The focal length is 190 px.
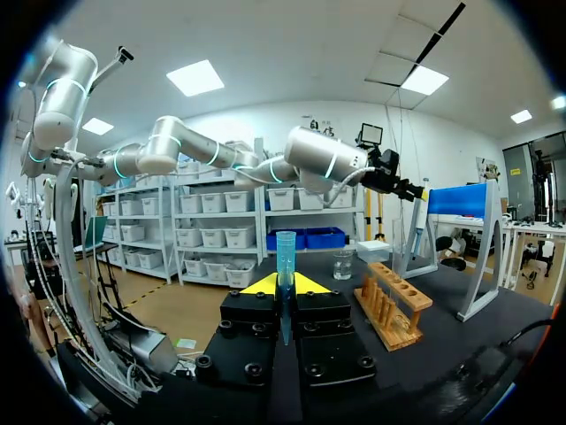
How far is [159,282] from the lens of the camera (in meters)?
2.071

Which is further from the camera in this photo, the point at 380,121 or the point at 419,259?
the point at 380,121

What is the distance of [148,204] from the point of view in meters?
2.095

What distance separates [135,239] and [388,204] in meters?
3.977

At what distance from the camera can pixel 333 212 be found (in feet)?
6.350

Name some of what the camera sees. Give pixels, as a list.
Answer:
- clear tube (286, 252)

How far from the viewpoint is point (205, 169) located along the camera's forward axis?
2.094 m

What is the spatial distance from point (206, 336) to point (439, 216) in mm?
2812

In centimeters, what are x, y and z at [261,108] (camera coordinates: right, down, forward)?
(-39.6, -152.8, 260.4)

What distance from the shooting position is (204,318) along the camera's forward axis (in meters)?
1.391

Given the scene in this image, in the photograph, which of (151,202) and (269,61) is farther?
(151,202)

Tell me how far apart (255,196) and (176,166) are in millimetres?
1540

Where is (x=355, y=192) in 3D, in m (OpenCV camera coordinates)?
(0.878, -0.184, 2.289)

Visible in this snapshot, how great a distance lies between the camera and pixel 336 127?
8.311ft

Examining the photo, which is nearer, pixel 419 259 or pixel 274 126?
pixel 419 259

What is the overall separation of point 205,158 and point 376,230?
241.9 centimetres

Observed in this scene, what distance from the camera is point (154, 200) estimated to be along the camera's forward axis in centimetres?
209.2

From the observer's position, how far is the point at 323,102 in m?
2.550
